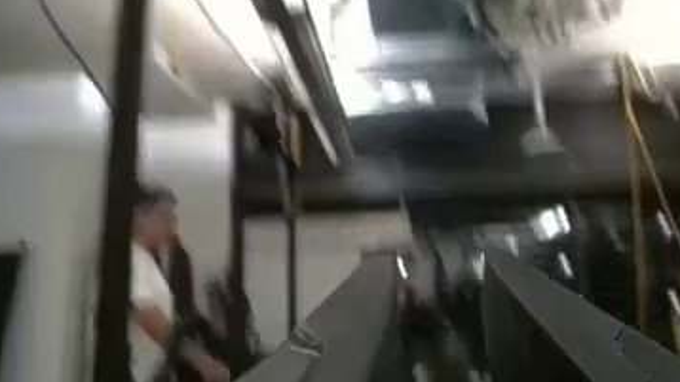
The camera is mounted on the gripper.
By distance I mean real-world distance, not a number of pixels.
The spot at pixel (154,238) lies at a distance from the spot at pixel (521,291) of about 2.7m.
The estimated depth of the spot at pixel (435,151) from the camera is 5.0m.
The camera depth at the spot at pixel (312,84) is 3.4m.
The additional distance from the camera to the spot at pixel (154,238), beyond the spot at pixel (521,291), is 2.6m.
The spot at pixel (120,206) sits 0.8m from the camera.
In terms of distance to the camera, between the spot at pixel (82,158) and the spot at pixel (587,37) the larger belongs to the spot at pixel (82,158).
